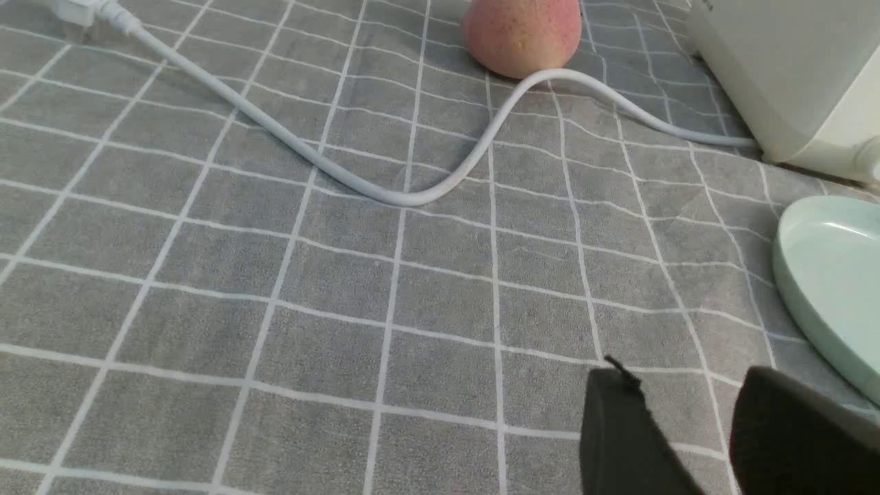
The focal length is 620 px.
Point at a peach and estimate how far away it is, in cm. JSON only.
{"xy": [520, 31], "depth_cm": 39.8}
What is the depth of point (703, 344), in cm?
29.5
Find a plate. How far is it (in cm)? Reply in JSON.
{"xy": [826, 246], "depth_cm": 37.6}
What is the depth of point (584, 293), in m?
0.310
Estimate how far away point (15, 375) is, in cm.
19.2
